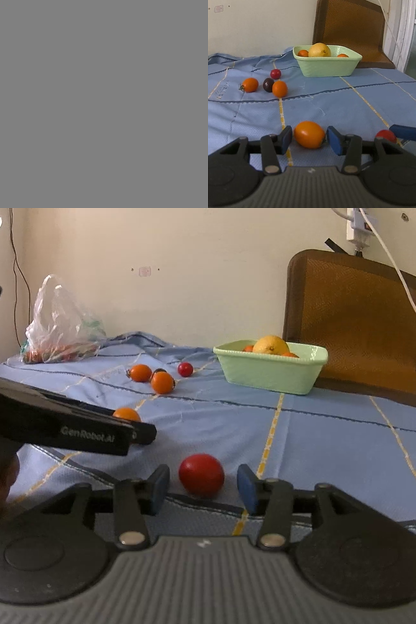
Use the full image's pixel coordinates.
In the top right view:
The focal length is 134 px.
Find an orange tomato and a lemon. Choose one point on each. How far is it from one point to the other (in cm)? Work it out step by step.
Orange tomato: at (309, 135), depth: about 13.7 cm
Lemon: at (319, 50), depth: about 34.7 cm
Offset across the image: about 17.0 cm
Depth offset = 34.7 - 13.7 = 21.0 cm
Straight-line distance = sqrt(offset across the image^2 + depth offset^2) = sqrt(17.0^2 + 21.0^2) = 27.0 cm
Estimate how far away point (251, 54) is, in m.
0.427
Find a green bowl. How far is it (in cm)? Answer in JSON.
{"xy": [326, 66], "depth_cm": 30.7}
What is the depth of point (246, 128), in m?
0.162
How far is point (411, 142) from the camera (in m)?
0.156
